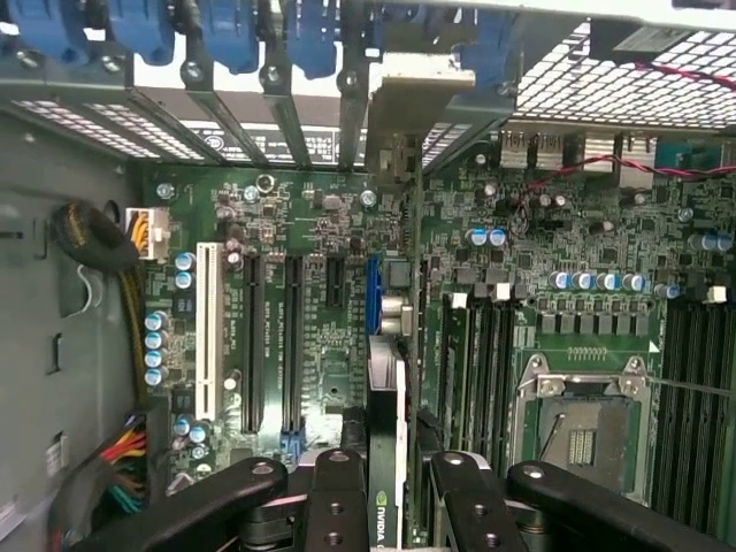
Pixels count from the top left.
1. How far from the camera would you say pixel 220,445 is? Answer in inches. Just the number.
9.1
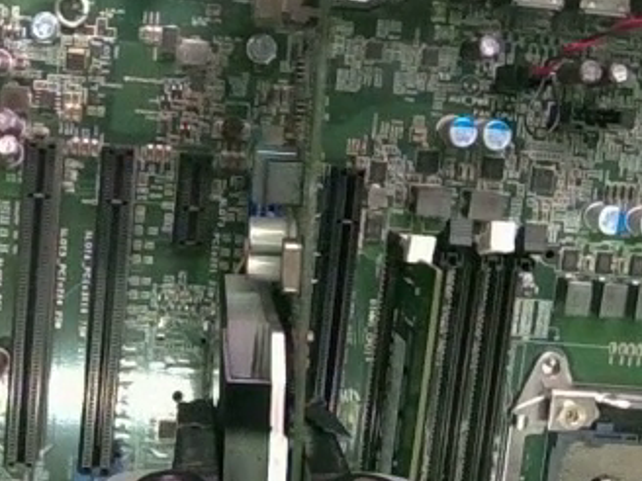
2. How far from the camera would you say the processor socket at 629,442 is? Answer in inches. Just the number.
9.6
